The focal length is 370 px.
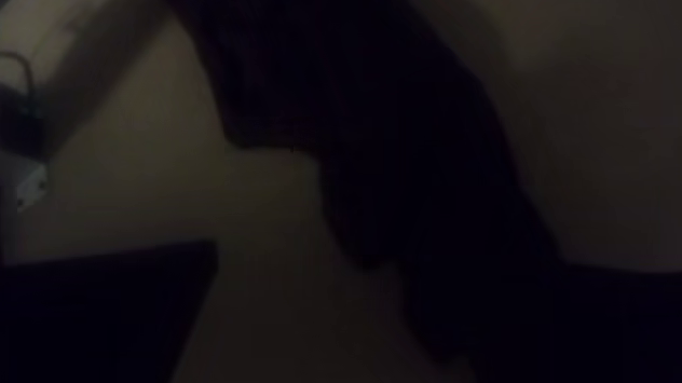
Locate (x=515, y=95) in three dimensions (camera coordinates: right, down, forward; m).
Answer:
(0.107, -0.057, 0.204)

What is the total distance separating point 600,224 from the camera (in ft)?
0.62

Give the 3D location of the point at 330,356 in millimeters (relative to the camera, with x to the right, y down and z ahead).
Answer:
(-5, 96, 200)

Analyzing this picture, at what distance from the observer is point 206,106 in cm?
22.7

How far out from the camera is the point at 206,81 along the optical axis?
0.753 ft

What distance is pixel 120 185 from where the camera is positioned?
0.23m

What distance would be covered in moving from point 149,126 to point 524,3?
0.28 meters

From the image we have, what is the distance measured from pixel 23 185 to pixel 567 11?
18.21 inches

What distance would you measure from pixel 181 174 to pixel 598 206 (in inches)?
10.43

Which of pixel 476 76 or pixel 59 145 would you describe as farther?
pixel 59 145

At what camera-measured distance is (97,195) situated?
231mm

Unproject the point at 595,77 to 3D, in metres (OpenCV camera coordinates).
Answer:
(0.172, -0.072, 0.198)

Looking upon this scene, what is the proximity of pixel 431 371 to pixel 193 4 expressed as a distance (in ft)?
0.88

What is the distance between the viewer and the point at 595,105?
0.644ft

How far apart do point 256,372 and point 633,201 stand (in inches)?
10.31

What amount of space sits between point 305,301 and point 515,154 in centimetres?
14.8

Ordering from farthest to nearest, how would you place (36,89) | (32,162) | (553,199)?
(36,89) → (32,162) → (553,199)

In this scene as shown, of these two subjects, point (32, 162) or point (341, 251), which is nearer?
point (341, 251)

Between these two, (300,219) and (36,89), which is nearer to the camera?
(300,219)

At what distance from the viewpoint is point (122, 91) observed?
23.9 cm

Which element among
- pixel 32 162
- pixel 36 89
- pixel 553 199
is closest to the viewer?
pixel 553 199

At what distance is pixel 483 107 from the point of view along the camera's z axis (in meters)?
0.19

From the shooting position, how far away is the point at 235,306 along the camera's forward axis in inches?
8.26
